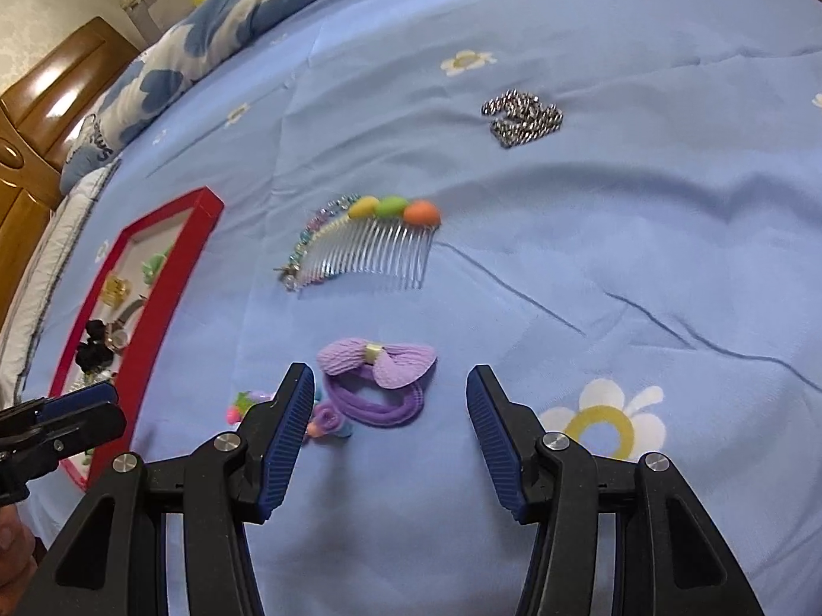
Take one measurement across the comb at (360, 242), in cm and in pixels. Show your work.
True size ~ 4.4 cm
Opposite edges: (360, 197), (361, 273)
Apparent size = sqrt((361 - 360)**2 + (273 - 197)**2) = 76 px
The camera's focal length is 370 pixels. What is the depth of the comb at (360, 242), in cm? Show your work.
Distance = focal length * true size / apparent size = 370 * 4.4 / 76 = 21.4 cm
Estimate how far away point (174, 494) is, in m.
0.061
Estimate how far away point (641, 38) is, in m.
0.199
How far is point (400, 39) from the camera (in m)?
0.346
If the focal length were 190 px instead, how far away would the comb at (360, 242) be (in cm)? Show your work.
Distance = focal length * true size / apparent size = 190 * 4.4 / 76 = 11.0 cm
